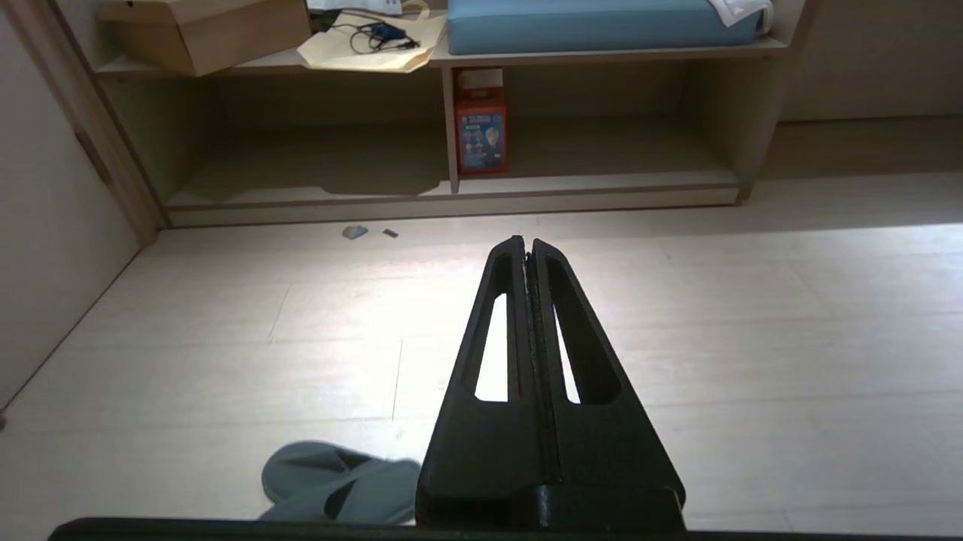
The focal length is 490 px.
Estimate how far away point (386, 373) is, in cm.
95.3
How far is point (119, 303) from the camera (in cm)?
109.2
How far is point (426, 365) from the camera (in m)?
0.964
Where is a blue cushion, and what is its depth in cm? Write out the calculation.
Position in the image: (493, 25)
Edge pixels: (448, 27), (756, 27)
Span in pixels = 756 - 448 = 308 px
Real span: about 68.8 cm
Depth = focal length * real span / span in pixels = 490 * 68.8 / 308 = 109.5 cm
